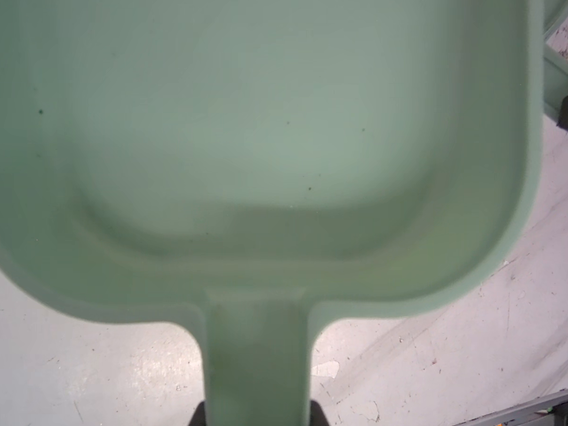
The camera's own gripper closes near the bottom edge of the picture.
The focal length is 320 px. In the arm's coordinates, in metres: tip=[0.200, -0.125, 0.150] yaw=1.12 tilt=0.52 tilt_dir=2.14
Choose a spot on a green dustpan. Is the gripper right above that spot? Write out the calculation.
Green dustpan: pixel (247, 147)
Where the gripper would land: (257, 424)
Offset right in the picture: about -0.001 m
Offset up in the picture: about 0.078 m
Picture right, in the arm's axes = (cos(yaw), sin(yaw)) = (cos(1.12), sin(1.12)) = (0.436, 0.900)
Picture up, in the arm's axes = (-sin(yaw), cos(yaw)) = (-0.900, 0.436)
Move = offset right * picture right + offset up * picture up = -0.001 * (0.436, 0.900) + 0.078 * (-0.900, 0.436) = (-0.071, 0.033) m
Target = tip + move = (0.200, -0.125) + (-0.071, 0.033) = (0.129, -0.092) m
Distance to move = sqrt((-0.071)^2 + 0.033^2) = 0.078 m
Lined up (within 0.02 m)? 0.078 >= 0.02, so no
